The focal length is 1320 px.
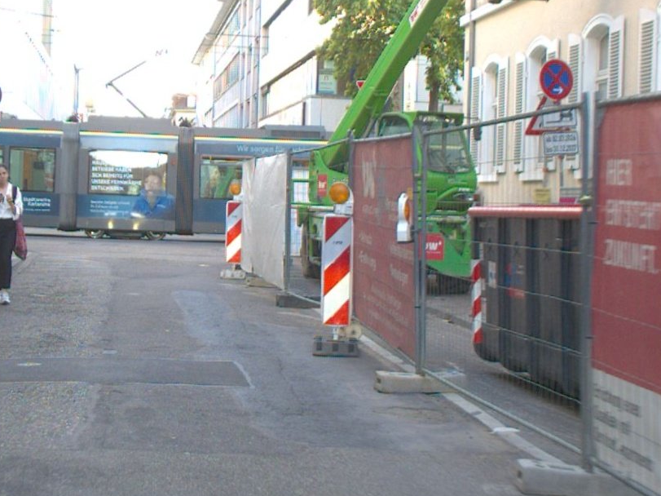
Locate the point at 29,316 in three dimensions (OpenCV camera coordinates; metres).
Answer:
(-3.41, 0.74, 14.71)

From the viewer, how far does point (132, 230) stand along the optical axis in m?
38.8

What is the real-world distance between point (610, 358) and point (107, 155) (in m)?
32.6

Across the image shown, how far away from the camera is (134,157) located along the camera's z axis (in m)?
38.6

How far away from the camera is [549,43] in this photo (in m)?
22.4

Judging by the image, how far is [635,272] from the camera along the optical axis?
6.67m

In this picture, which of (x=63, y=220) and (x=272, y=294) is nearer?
(x=272, y=294)

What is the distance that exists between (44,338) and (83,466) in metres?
5.93

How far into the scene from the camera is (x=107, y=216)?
38.3 meters

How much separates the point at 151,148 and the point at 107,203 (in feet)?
6.73

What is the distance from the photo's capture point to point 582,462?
807 cm

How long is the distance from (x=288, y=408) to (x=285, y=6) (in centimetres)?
5345

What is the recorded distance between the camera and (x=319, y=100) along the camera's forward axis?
50267 mm

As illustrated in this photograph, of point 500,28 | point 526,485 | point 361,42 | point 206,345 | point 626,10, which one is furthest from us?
point 361,42

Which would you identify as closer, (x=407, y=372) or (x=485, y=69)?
(x=407, y=372)

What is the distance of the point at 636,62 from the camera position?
18.7 m

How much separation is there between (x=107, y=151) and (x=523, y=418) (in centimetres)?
3008

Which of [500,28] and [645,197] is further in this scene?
[500,28]

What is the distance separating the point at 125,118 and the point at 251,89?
31750 mm

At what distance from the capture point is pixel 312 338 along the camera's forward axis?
1361 cm

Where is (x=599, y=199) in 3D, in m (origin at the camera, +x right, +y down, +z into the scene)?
(1.37, -0.24, 6.98)

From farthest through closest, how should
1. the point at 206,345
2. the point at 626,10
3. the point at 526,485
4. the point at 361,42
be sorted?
the point at 361,42 > the point at 626,10 > the point at 206,345 > the point at 526,485

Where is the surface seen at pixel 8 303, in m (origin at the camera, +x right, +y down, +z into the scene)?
(-4.05, 0.67, 16.30)
